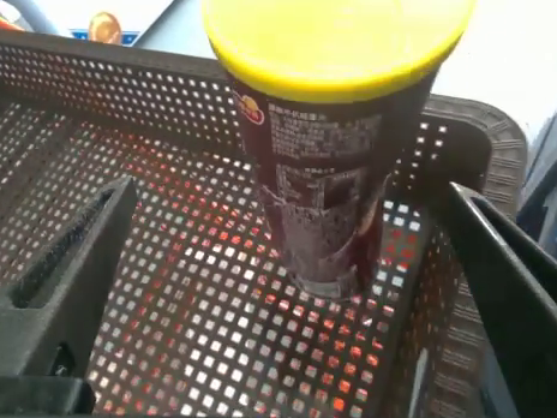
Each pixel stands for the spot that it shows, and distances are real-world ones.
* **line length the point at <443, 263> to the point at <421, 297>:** 34 millimetres
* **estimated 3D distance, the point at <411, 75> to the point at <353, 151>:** 28 millimetres
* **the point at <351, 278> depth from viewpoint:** 219 millimetres
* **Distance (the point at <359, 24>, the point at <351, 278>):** 146 millimetres
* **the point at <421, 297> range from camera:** 255 millimetres
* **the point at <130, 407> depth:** 268 millimetres
